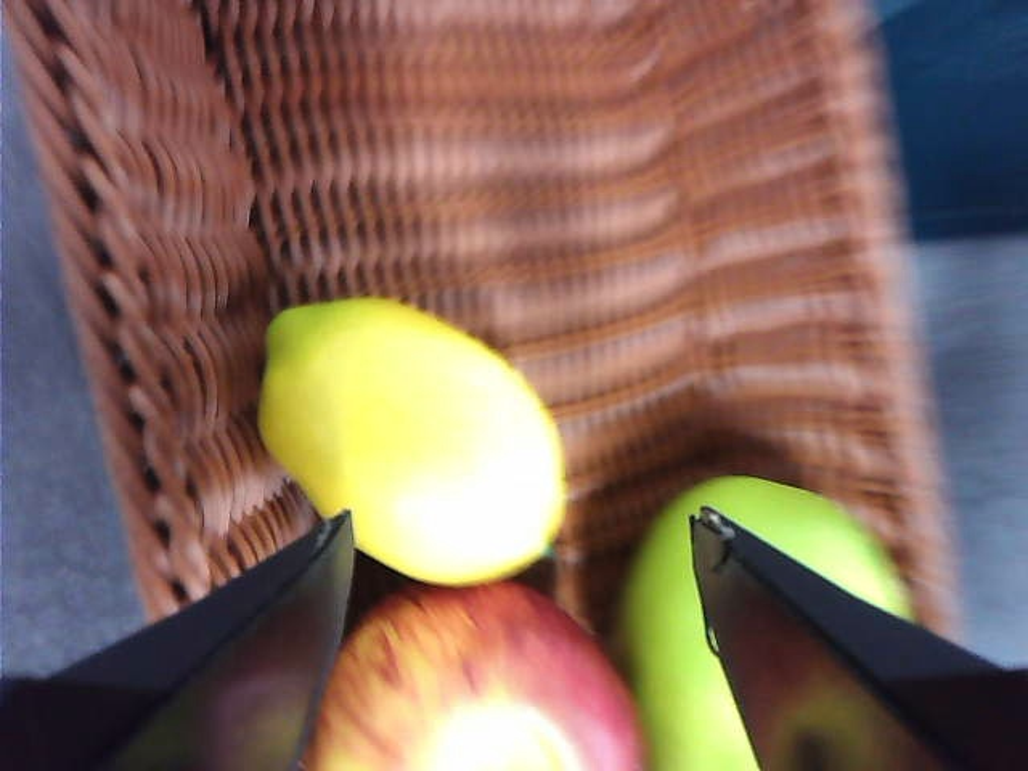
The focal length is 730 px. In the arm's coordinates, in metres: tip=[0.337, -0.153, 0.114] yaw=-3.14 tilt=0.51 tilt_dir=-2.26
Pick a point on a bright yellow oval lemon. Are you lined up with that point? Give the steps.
Bright yellow oval lemon: at (410, 442)
Where the gripper would land: (471, 525)
Offset right in the image ~ -0.014 m
Offset up in the image ~ 0.018 m
Image right, in the arm's axes = (cos(yaw), sin(yaw)) = (cos(-3.14), sin(-3.14)) = (-1.000, -0.002)
Image up, in the arm's axes = (-sin(yaw), cos(yaw)) = (0.002, -1.000)
Move = offset right * image right + offset up * image up = -0.014 * (-1.000, -0.002) + 0.018 * (0.002, -1.000) = (0.014, -0.018) m
Goal = tip + move = (0.337, -0.153) + (0.014, -0.018) = (0.351, -0.171) m
Distance to move = sqrt(0.014**2 + (-0.018)**2) = 0.023 m
Lined up (within 0.02 m)? 0.023 >= 0.02, so no
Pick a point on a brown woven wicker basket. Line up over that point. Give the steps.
Brown woven wicker basket: at (532, 209)
Where the gripper would land: (471, 525)
Offset right in the image ~ 0.033 m
Offset up in the image ~ 0.086 m
Image right, in the arm's axes = (cos(yaw), sin(yaw)) = (cos(-3.14), sin(-3.14)) = (-1.000, -0.002)
Image up, in the arm's axes = (-sin(yaw), cos(yaw)) = (0.002, -1.000)
Move = offset right * image right + offset up * image up = 0.033 * (-1.000, -0.002) + 0.086 * (0.002, -1.000) = (-0.033, -0.086) m
Goal = tip + move = (0.337, -0.153) + (-0.033, -0.086) = (0.304, -0.239) m
Distance to move = sqrt((-0.033)**2 + (-0.086)**2) = 0.092 m
Lined up to begin with (within 0.02 m)? 0.092 >= 0.02, so no
